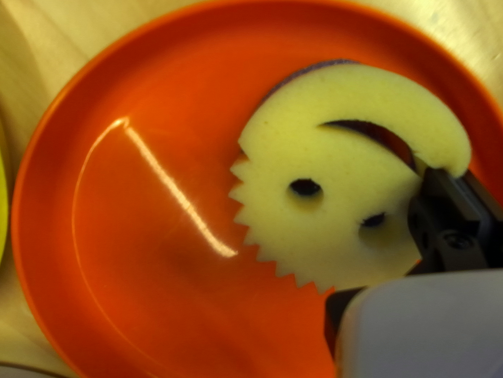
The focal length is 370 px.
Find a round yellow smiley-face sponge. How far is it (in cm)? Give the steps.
Pixel: (339, 161)
Edges: (288, 274), (395, 73)
Size in the image = sqrt((395 - 288)^2 + (274 - 73)^2) = 228 px
True size ≈ 9.9 cm
Distance = focal length * true size / size in the image = 370 * 9.9 / 228 = 16.1 cm
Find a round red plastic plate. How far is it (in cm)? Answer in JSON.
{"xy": [122, 210], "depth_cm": 18.9}
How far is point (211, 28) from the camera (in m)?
0.157
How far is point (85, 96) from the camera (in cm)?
15.5
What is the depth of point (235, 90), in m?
0.175
